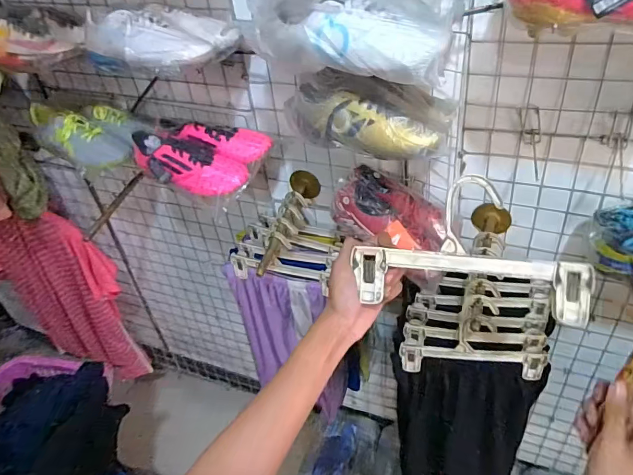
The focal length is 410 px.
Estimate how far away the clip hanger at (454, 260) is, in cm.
43.3
